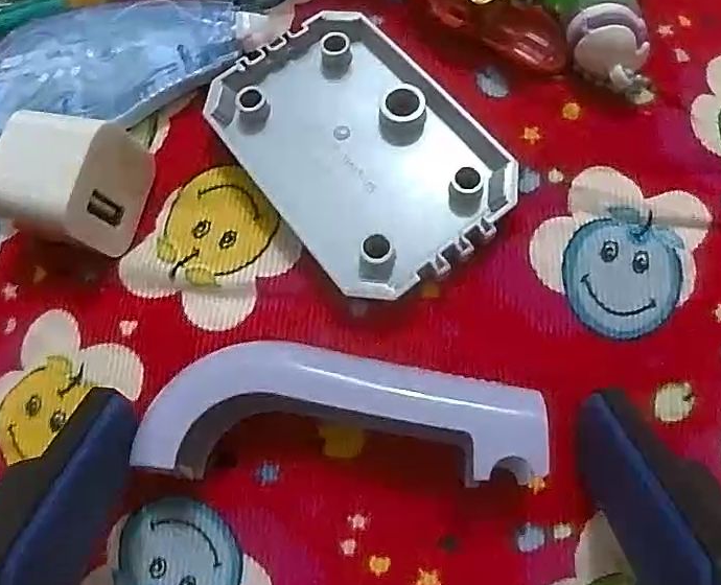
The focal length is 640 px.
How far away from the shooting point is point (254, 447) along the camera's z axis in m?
0.122

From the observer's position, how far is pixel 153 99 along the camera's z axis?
143 mm

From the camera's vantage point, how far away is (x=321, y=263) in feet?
0.410

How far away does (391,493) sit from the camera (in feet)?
0.386

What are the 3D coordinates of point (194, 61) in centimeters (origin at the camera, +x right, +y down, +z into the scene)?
(-3.9, -5.4, 14.2)

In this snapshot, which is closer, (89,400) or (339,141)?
(89,400)

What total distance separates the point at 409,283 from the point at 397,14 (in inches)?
2.90

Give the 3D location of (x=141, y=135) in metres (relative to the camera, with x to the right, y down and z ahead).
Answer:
(-0.053, -0.037, 0.147)

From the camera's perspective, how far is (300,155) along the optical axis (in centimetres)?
13.7

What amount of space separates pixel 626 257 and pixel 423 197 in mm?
45

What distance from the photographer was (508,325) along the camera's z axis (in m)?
0.125

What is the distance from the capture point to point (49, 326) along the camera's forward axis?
134 millimetres

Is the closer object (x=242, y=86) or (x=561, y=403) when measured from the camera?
(x=561, y=403)

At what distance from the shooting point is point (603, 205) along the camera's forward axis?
130mm

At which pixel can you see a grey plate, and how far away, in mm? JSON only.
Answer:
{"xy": [358, 167], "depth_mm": 135}

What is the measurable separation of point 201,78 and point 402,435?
0.094 m

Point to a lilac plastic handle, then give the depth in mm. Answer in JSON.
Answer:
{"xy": [348, 407], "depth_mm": 107}

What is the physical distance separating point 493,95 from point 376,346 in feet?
0.209
